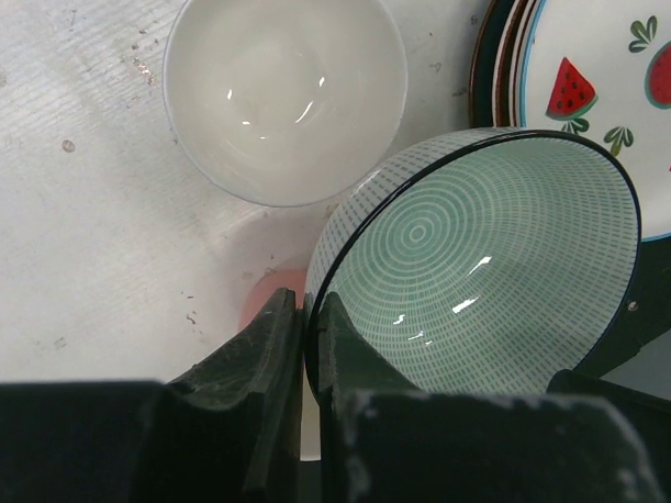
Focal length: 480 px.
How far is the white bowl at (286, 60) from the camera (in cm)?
28.5
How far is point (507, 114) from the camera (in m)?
0.26
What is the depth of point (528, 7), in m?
0.24
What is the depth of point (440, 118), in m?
0.32
